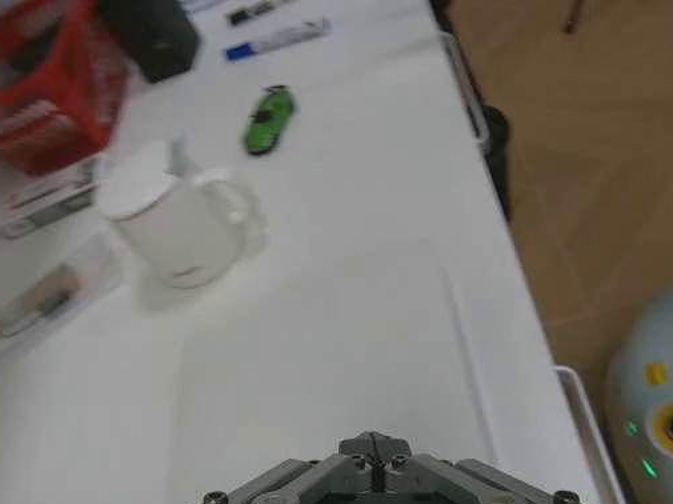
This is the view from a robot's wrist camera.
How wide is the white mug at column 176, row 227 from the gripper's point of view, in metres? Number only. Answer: 0.103
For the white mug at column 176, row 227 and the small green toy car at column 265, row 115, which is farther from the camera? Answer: small green toy car
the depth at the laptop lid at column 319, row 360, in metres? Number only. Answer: 0.372
